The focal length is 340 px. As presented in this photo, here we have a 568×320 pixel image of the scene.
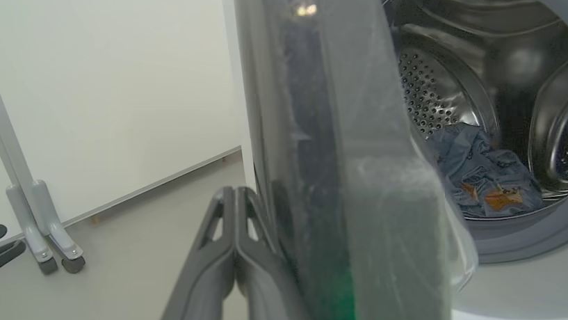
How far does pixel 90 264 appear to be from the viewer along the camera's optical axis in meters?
0.874

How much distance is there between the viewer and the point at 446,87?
68.4 centimetres

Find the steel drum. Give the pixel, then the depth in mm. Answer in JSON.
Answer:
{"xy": [472, 49], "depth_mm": 648}

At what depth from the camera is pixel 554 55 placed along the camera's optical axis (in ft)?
1.896

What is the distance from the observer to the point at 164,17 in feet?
3.141

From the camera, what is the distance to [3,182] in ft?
2.580

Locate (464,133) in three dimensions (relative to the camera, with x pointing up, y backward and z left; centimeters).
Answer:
(3.9, -56.6, -26.8)

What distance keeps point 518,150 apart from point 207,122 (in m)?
0.862

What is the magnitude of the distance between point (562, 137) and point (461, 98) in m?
0.158

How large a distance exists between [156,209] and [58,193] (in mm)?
323

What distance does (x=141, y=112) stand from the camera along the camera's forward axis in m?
0.994

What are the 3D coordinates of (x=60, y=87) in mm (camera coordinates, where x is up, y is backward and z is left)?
(193, -810, 584)

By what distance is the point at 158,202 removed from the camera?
3.793ft

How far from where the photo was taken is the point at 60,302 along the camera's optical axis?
75.0 centimetres

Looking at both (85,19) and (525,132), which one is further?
(85,19)

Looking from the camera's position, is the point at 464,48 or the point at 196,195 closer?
the point at 464,48

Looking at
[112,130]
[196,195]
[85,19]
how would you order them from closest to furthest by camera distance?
[85,19]
[112,130]
[196,195]

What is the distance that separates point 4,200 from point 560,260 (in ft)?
3.593
